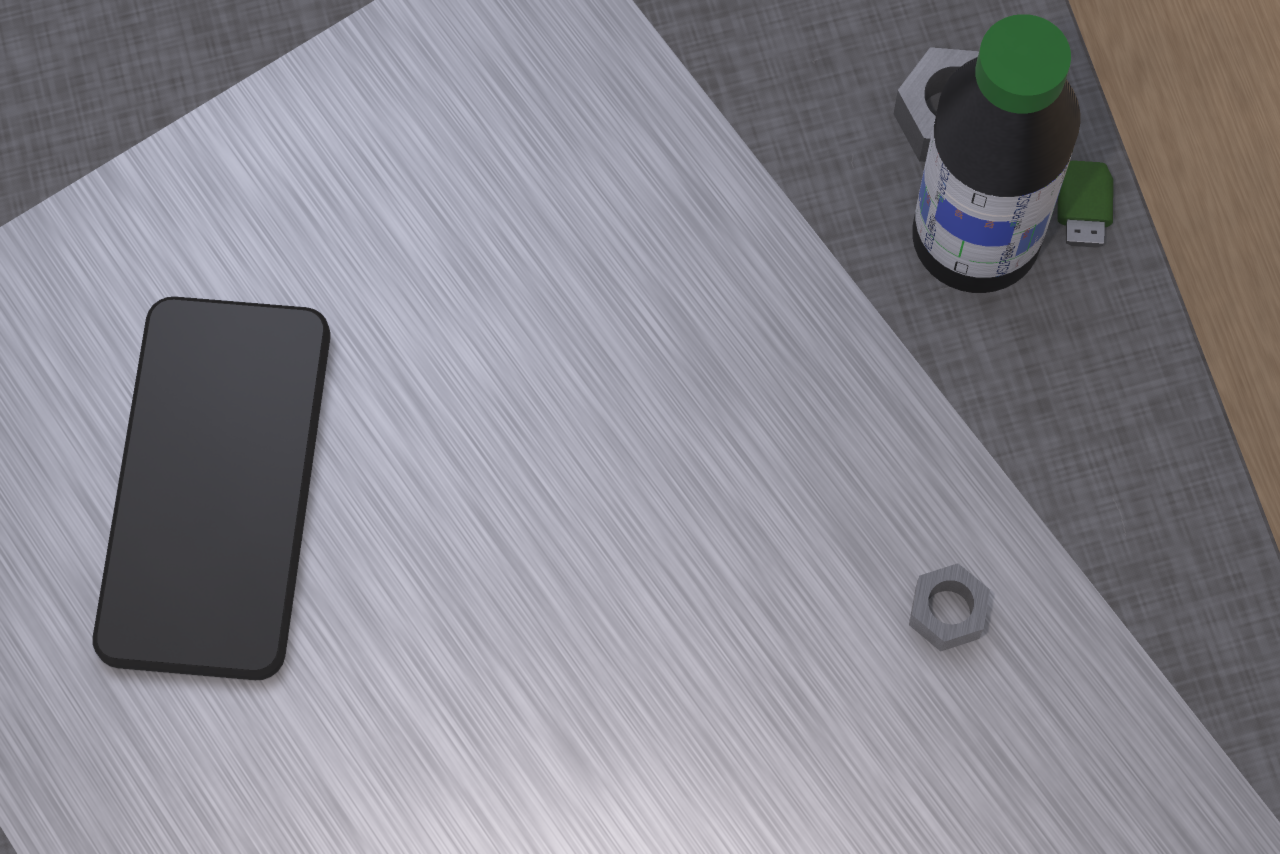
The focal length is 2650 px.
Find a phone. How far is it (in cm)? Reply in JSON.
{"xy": [213, 489], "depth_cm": 96.4}
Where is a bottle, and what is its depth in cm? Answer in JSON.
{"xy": [997, 157], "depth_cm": 89.7}
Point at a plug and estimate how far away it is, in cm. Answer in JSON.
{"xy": [1086, 203], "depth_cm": 100.1}
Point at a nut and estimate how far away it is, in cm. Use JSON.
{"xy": [958, 585], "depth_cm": 94.8}
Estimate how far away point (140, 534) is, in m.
0.96
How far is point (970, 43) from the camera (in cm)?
103.3
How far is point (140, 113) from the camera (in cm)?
102.6
